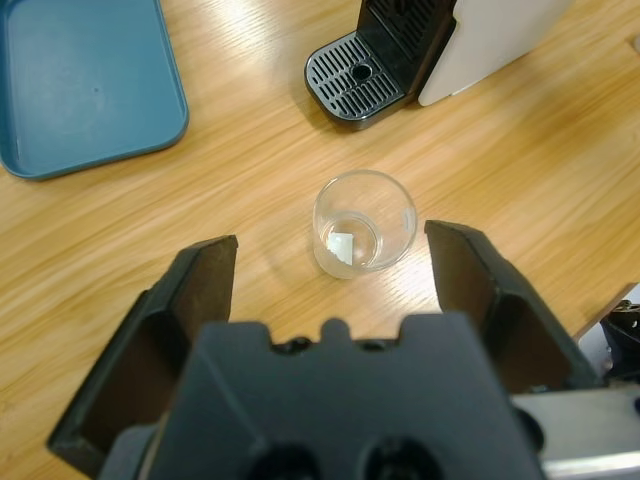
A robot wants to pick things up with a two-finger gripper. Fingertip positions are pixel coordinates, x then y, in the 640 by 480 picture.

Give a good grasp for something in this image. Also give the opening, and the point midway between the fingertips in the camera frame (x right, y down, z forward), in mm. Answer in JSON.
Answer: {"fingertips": [[318, 182], [413, 253]], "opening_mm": 90, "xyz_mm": [30, -32, 226]}

